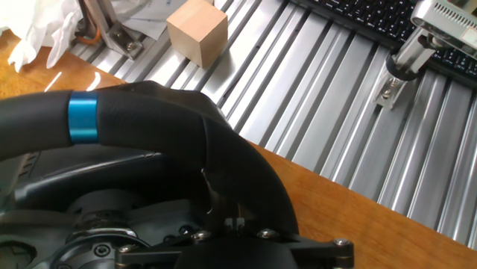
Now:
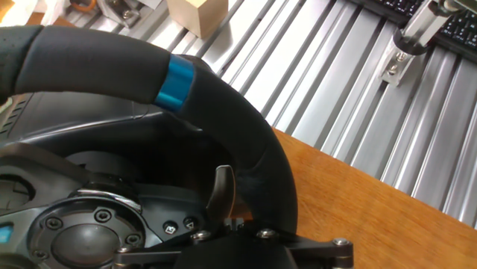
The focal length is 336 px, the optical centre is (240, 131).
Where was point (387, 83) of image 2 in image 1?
[381, 106]
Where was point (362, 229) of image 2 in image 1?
[362, 250]
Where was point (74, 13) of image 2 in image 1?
[80, 45]
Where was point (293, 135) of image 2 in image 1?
[293, 160]
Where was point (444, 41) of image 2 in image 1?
[434, 65]
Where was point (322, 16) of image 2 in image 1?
[317, 42]
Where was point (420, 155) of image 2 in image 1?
[415, 176]
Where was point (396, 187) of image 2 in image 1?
[393, 209]
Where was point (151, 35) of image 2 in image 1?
[154, 66]
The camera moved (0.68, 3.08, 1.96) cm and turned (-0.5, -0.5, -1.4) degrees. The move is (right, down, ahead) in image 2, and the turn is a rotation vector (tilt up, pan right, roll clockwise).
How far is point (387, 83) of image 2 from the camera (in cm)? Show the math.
Same point in image 1: (381, 106)
Lens distortion: small
Without the rotation = (381, 106) rotated by (0.5, 0.5, 1.4) degrees = (385, 106)
Disparity in y = 106 - 83 = 23 px
Pixels from centre = 106 - 131 = -25 px
Depth = (focal length * move down - pixels from centre * move ahead) / disparity = (336 * 3.08 - (-25) * 1.96) / 23 = (1034.88 - (-49)) / 23 = 1083.88 / 23 = 47.1 cm
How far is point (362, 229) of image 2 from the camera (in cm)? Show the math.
Same point in image 1: (362, 250)
Lens distortion: small
Without the rotation = (362, 250) rotated by (0.5, 0.5, 1.4) degrees = (362, 250)
Disparity in y = 250 - 229 = 21 px
Pixels from centre = 250 - 131 = 119 px
Depth = (focal length * move down - pixels from centre * move ahead) / disparity = (336 * 3.08 - 119 * 1.96) / 21 = (1034.88 - 233.24) / 21 = 801.64 / 21 = 38.2 cm
